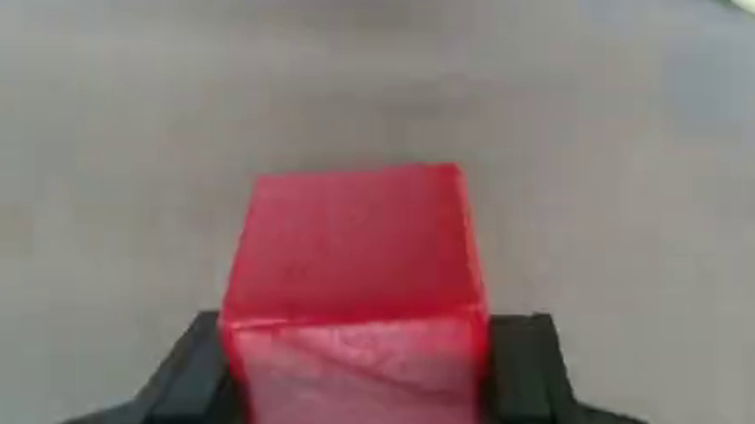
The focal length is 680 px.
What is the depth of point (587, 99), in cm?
31.4
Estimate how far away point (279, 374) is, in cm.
11.8
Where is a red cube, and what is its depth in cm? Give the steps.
Position in the image: (378, 355)
Opposite edges: (223, 330), (485, 312)
Span in the image = √((485 − 223)² + (330 − 312)²) = 263 px
Actual span ≈ 4.5 cm
Depth = focal length × actual span / span in the image = 680 × 4.5 / 263 = 11.6 cm
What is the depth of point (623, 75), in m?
0.31
